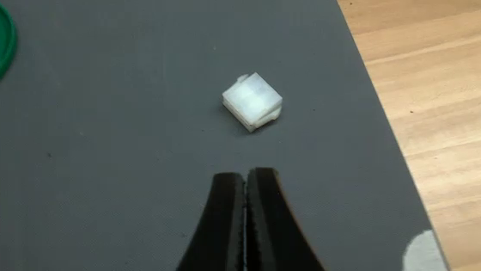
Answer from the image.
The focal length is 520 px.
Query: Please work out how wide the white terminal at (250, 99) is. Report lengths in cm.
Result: 2.8
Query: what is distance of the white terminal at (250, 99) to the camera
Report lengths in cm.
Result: 28.3
